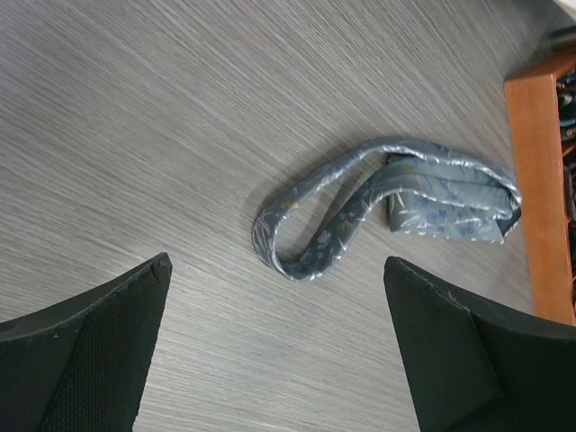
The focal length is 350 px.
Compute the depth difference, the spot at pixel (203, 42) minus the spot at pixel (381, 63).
Roughly -69 millimetres.
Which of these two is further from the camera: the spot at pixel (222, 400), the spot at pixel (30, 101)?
the spot at pixel (222, 400)
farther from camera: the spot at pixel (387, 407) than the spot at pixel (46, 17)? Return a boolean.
true
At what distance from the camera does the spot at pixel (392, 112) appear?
Approximately 320 millimetres.
